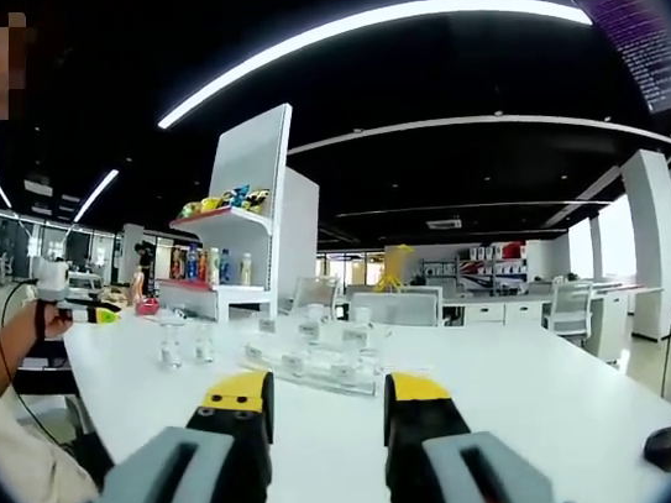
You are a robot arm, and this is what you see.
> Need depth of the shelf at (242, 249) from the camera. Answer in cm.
144.5 centimetres.
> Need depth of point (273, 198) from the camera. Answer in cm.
142.5 centimetres.
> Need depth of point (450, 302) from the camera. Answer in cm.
247.5 centimetres.
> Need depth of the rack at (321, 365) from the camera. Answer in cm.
47.9 centimetres.
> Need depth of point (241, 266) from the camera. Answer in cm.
135.4 centimetres.
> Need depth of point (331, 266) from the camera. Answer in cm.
558.2 centimetres.
